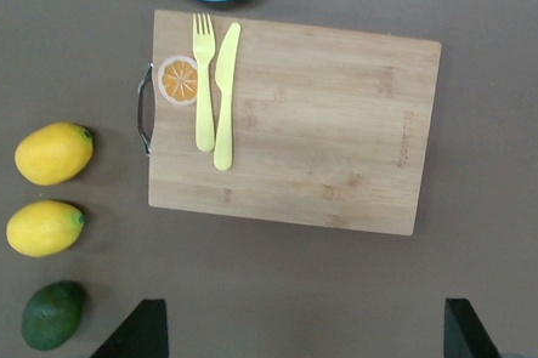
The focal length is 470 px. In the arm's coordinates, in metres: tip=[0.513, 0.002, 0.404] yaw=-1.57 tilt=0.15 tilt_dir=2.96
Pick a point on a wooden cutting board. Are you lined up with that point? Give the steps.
Wooden cutting board: pixel (334, 102)
Going straight down, the gripper lands at: (336, 105)
Error right in the image ~ -0.002 m
Error up in the image ~ 0.004 m
Image right, in the arm's axes = (cos(yaw), sin(yaw)) = (cos(-1.57), sin(-1.57)) = (0.001, -1.000)
Image up, in the arm's axes = (-sin(yaw), cos(yaw)) = (1.000, 0.001)
Move = error right * image right + error up * image up = -0.002 * (0.001, -1.000) + 0.004 * (1.000, 0.001) = (0.004, 0.002) m
Target = tip + move = (0.513, 0.002) + (0.004, 0.002) = (0.517, 0.004) m
Length of the move = sqrt(0.004**2 + 0.002**2) = 0.004 m
Lined up (within 0.02 m)? 0.004 < 0.02, so yes
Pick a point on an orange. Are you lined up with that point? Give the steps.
Orange: pixel (177, 74)
Going straight down, the gripper lands at: (336, 105)
Error right in the image ~ -0.180 m
Error up in the image ~ 0.041 m
Image right, in the arm's axes = (cos(yaw), sin(yaw)) = (cos(-1.57), sin(-1.57)) = (0.001, -1.000)
Image up, in the arm's axes = (-sin(yaw), cos(yaw)) = (1.000, 0.001)
Move = error right * image right + error up * image up = -0.180 * (0.001, -1.000) + 0.041 * (1.000, 0.001) = (0.041, 0.180) m
Target = tip + move = (0.513, 0.002) + (0.041, 0.180) = (0.554, 0.182) m
Length of the move = sqrt(0.041**2 + 0.180**2) = 0.185 m
Lined up (within 0.02 m)? 0.185 >= 0.02, so no
